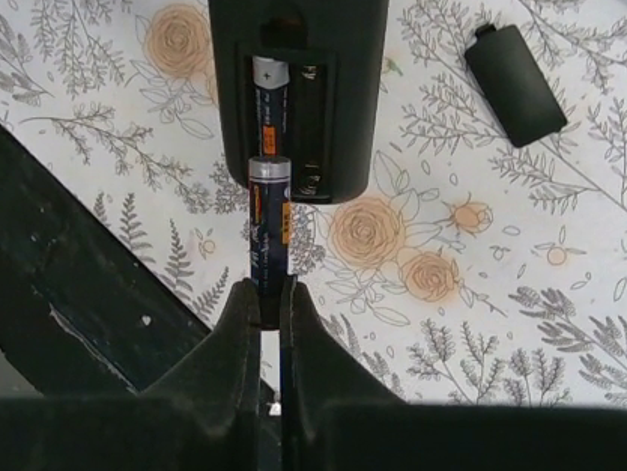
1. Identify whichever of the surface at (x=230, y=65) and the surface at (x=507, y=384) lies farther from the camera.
The surface at (x=507, y=384).
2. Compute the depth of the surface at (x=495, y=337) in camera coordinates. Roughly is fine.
Around 32cm.
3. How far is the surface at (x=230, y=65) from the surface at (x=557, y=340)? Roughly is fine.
Around 24cm.
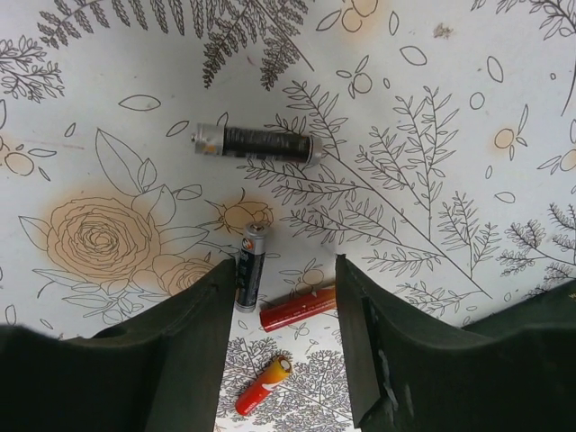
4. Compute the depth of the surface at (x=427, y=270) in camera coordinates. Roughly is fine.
Around 17cm.
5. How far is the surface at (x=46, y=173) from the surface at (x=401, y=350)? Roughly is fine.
Around 12cm.
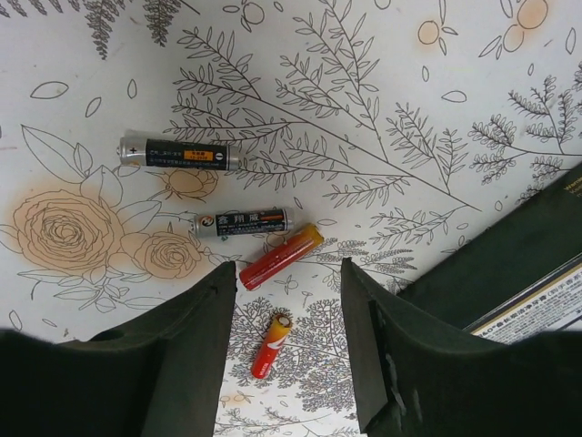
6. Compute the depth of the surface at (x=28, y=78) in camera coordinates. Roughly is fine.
Around 11cm.
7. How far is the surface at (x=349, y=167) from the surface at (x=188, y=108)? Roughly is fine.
Around 7cm.
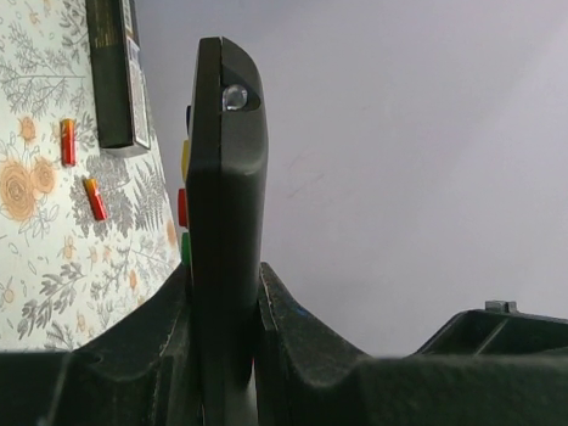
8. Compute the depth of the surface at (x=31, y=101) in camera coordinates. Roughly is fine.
Around 36cm.
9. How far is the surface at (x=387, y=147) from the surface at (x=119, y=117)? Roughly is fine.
Around 41cm.
